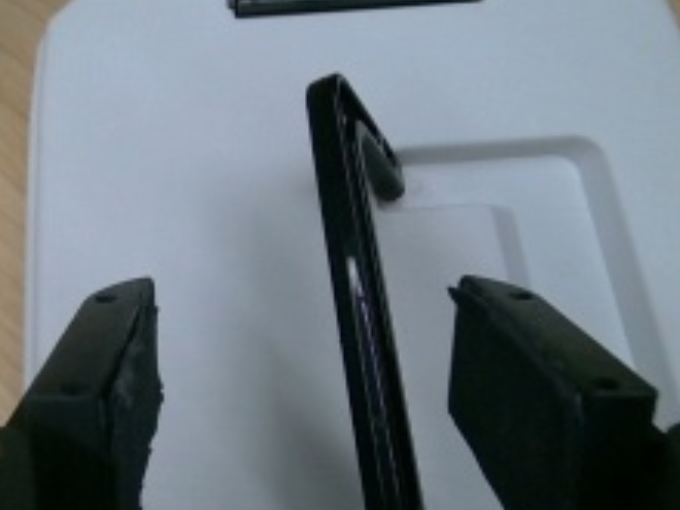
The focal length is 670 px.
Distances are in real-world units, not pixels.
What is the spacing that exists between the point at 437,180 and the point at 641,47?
71 mm

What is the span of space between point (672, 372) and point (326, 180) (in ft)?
0.327

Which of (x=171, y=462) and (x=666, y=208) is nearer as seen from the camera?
(x=171, y=462)

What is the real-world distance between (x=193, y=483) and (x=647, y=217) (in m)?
0.130

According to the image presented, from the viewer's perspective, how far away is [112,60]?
0.185 metres

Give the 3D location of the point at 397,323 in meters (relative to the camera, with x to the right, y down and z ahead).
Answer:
(0.013, 0.017, 0.168)

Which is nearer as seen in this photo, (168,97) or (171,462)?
(171,462)

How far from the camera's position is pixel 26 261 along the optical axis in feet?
0.540

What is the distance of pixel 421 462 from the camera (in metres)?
0.151

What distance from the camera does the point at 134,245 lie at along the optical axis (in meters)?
0.166

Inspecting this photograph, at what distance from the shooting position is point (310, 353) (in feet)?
0.522

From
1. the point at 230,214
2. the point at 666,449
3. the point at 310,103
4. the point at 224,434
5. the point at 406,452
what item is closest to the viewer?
the point at 666,449

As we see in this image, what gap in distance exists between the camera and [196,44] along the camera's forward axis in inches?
7.42

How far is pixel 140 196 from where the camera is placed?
0.171 m

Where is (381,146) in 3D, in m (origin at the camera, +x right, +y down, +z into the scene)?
(0.009, -0.025, 0.161)

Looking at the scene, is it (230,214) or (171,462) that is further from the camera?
(230,214)

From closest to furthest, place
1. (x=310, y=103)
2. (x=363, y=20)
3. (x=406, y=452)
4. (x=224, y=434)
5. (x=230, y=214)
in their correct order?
(x=406, y=452)
(x=310, y=103)
(x=224, y=434)
(x=230, y=214)
(x=363, y=20)

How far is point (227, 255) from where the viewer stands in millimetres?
167

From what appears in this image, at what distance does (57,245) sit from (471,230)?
4.20 inches

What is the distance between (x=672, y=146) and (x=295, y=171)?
0.100 m

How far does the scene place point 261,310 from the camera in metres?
0.163

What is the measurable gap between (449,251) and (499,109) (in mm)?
43

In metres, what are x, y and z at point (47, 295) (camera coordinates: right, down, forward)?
(-0.073, 0.010, 0.159)
